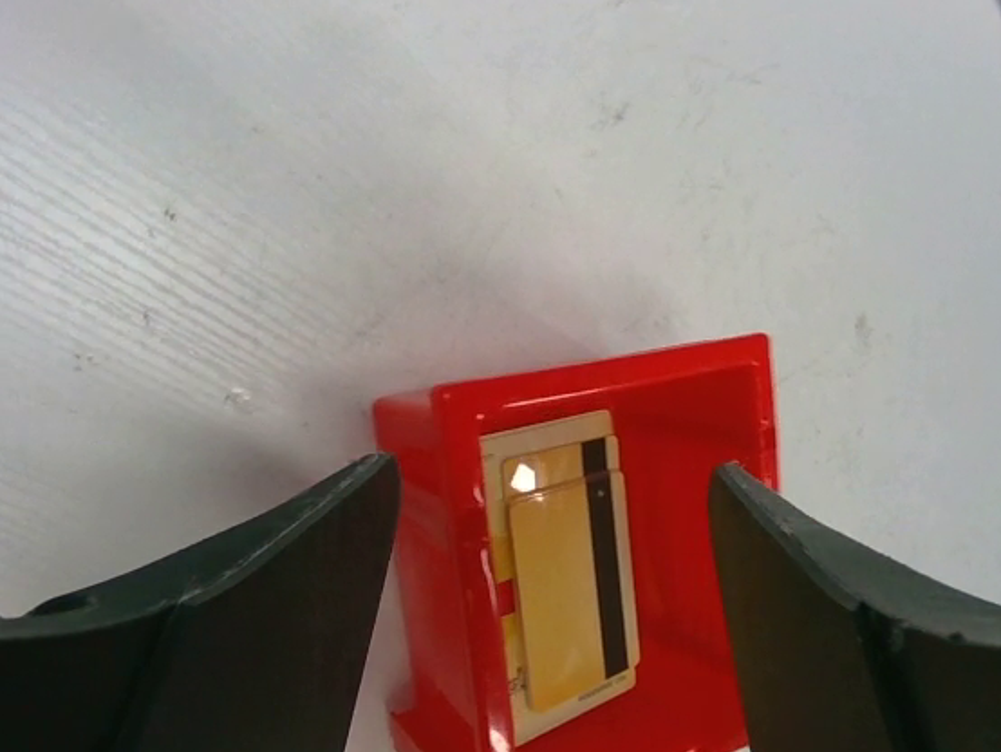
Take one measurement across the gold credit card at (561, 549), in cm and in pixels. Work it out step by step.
Actual size ≈ 11.7 cm
Endpoints: (548, 425), (579, 711)
Size in pixels = √((579 − 548)² + (711 − 425)²) = 288 px
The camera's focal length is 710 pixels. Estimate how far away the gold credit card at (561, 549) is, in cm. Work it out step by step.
Depth = focal length × actual size ÷ size in pixels = 710 × 11.7 ÷ 288 = 28.8 cm
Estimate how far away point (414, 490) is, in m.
0.206
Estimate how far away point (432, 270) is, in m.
0.247
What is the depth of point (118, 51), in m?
0.190
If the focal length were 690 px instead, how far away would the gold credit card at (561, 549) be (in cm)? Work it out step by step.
Depth = focal length × actual size ÷ size in pixels = 690 × 11.7 ÷ 288 = 28.0 cm
